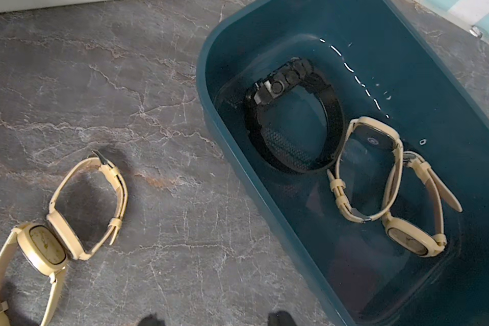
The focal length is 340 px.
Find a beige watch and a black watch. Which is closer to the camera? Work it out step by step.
Beige watch: at (49, 242), depth ≈ 22.6 cm
Black watch: at (297, 74), depth ≈ 25.2 cm
Compare the depths: 22.6 < 25.2
Closer: beige watch
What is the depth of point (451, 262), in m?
0.267
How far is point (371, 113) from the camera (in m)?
0.298
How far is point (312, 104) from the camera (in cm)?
29.5
